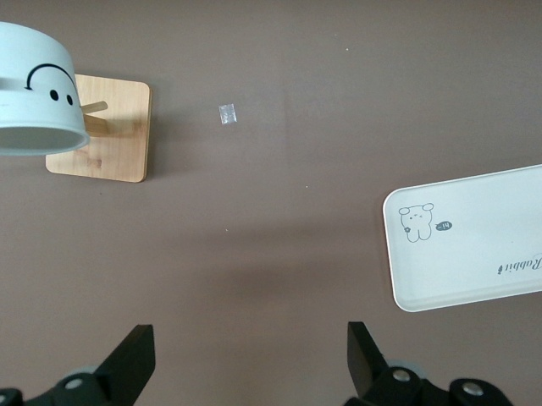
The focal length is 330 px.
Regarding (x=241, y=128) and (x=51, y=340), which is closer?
(x=241, y=128)

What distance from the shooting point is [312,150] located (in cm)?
54.2

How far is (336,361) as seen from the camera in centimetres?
58.9

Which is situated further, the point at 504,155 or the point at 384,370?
the point at 504,155

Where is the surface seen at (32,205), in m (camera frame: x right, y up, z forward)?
(-0.410, 0.001, 0.552)

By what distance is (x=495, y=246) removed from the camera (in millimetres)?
559

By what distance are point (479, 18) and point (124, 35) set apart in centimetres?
56.5

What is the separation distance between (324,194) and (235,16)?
319mm

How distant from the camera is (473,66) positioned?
1.724 ft

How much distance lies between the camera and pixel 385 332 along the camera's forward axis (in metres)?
0.58

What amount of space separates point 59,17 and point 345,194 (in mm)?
538

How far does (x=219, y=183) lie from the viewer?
0.55 metres

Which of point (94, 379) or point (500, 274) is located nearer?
point (94, 379)

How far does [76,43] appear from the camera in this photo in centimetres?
52.0

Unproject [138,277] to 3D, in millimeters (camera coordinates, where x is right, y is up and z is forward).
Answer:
(-235, -122, 568)

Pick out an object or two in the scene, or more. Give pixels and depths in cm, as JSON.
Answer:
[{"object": "mug", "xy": [38, 94], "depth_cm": 26.1}]

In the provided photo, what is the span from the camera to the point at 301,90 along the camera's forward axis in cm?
53.0

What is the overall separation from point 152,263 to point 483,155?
589 millimetres
